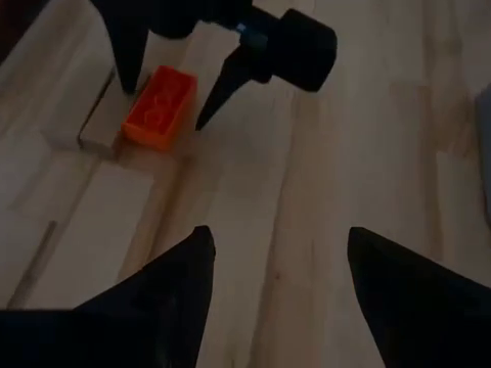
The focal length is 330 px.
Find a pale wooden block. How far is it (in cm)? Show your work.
Location: (86, 261)
Endpoints: (66, 230), (122, 260)
Span in pixels = sqrt((122 - 66)^2 + (260 - 230)^2) = 64 px
Real span ≈ 4.3 cm
Distance = focal length * real span / span in pixels = 330 * 4.3 / 64 = 22.2 cm
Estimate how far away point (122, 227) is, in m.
0.223
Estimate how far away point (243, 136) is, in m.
0.275
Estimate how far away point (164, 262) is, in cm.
7.7
